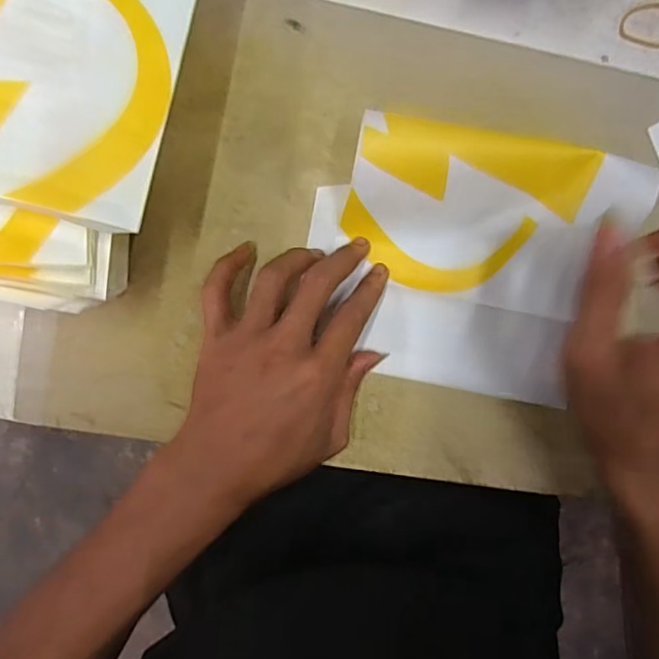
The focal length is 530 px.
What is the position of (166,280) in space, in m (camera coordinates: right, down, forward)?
(-0.099, -0.029, 0.333)

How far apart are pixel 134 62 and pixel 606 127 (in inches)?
10.92

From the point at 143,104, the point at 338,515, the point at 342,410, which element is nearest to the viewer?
the point at 143,104

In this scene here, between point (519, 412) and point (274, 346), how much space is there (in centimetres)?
17.4

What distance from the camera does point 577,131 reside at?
0.327 m

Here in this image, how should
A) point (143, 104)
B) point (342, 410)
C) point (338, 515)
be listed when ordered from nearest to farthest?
point (143, 104), point (342, 410), point (338, 515)

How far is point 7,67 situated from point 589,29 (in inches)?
12.93

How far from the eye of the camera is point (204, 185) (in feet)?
1.076

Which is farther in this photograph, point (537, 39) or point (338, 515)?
point (338, 515)

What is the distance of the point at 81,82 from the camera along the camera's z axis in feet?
0.854

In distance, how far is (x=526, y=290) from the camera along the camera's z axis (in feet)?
1.074

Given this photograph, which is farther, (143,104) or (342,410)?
(342,410)

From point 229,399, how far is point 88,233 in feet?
0.349

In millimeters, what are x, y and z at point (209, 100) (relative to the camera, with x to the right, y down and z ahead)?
(-70, -135, 323)

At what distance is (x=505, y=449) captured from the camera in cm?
34.6

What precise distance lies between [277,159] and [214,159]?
37mm

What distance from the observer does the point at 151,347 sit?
1.104ft

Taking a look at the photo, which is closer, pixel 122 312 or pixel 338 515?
pixel 122 312

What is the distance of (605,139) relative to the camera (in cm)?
32.8

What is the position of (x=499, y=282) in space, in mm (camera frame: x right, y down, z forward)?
(109, -30, 330)

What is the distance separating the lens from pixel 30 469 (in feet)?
3.500

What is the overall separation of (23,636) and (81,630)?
0.110ft

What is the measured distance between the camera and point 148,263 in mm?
332
